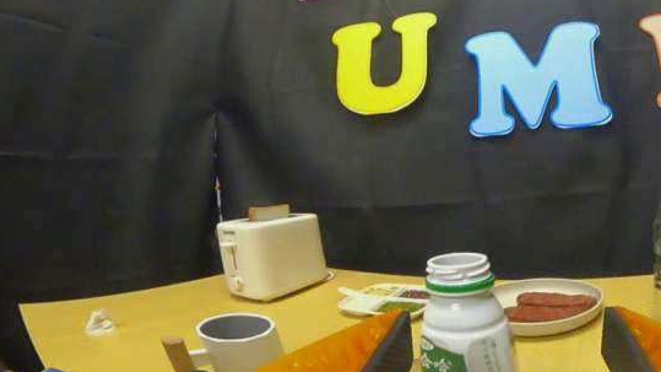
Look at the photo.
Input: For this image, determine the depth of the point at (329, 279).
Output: 96.0 centimetres.
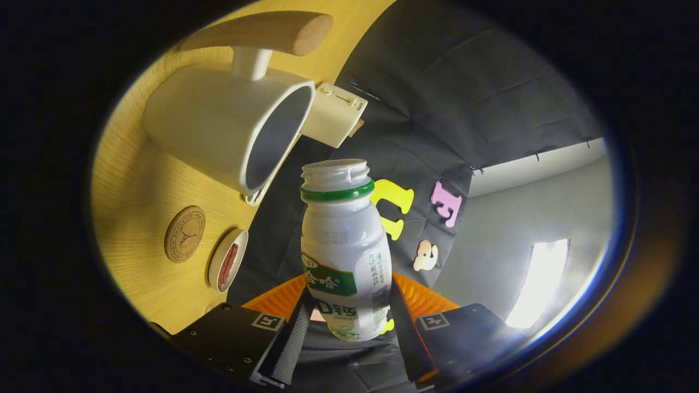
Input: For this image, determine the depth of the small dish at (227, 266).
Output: 32.7 centimetres.
